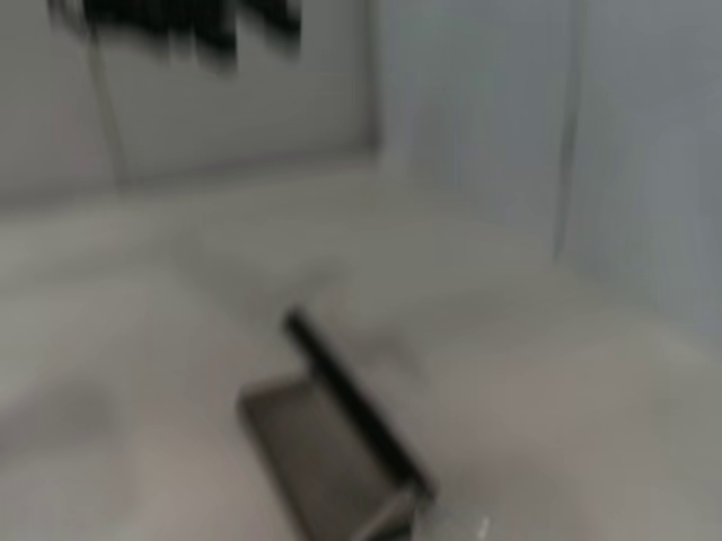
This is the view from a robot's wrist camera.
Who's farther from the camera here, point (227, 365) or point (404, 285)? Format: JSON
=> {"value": "point (404, 285)"}
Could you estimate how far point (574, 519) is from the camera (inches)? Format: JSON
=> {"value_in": 16.9}
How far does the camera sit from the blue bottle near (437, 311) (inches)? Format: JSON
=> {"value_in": null}
